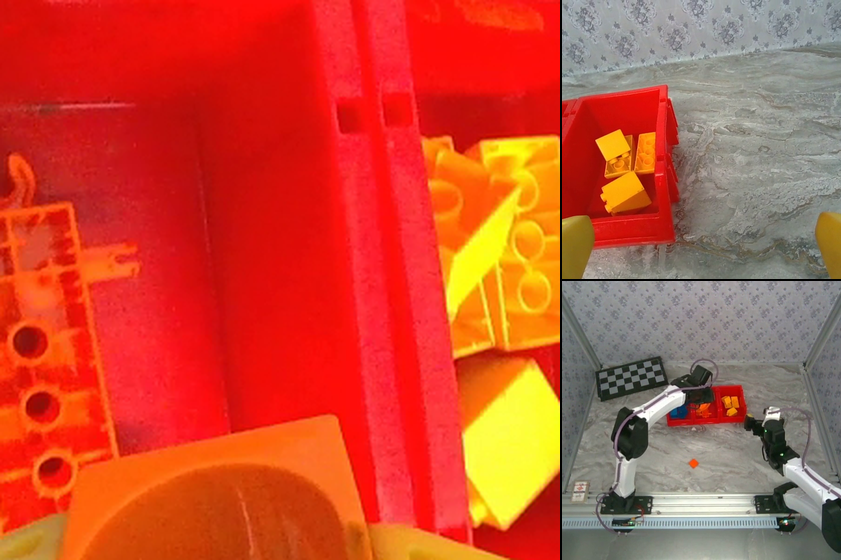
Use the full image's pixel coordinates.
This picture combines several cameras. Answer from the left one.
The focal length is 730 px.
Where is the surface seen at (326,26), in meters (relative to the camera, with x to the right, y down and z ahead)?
(0.009, -0.050, 0.146)

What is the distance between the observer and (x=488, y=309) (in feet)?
0.736

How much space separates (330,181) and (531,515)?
0.516ft

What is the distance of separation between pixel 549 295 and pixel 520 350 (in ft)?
0.079

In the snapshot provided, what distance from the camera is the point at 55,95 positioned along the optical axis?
0.189 m

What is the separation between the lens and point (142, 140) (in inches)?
8.16

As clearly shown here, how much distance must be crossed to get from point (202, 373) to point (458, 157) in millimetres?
93

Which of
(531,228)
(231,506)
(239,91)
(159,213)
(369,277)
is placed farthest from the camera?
(531,228)

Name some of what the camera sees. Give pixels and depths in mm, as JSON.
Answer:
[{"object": "red-orange holed plate", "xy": [30, 355], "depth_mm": 170}, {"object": "red-orange curved lego", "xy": [222, 559], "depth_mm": 75}]

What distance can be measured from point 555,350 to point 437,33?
4.99 inches

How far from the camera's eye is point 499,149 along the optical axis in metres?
0.228

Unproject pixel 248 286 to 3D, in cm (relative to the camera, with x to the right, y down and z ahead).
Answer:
(-0.9, 0.2, 19.4)

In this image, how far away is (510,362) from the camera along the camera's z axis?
0.733ft

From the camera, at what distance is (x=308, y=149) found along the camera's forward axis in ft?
0.511

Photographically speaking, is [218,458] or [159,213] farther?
[159,213]

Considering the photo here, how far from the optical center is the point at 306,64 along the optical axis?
15.0cm

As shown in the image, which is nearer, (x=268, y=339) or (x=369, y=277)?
(x=369, y=277)

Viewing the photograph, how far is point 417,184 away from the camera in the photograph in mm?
151
